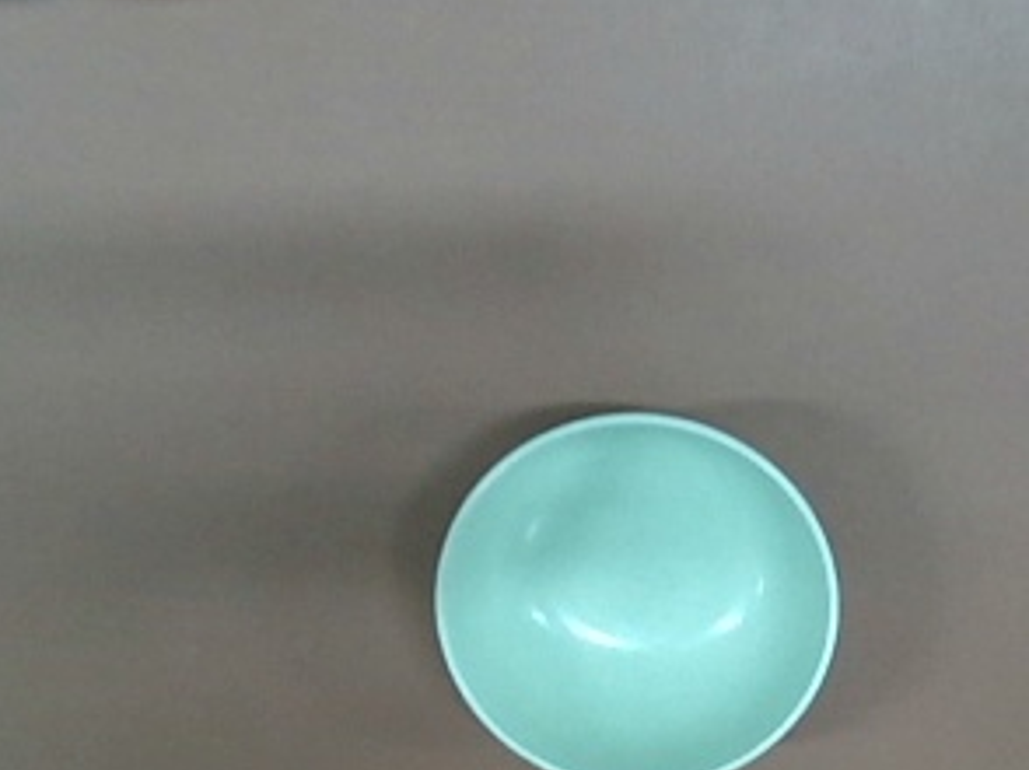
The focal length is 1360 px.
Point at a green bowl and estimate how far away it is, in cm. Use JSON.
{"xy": [635, 579], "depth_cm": 50.3}
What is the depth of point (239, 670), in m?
0.517
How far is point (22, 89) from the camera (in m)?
0.465
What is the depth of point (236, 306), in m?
0.483
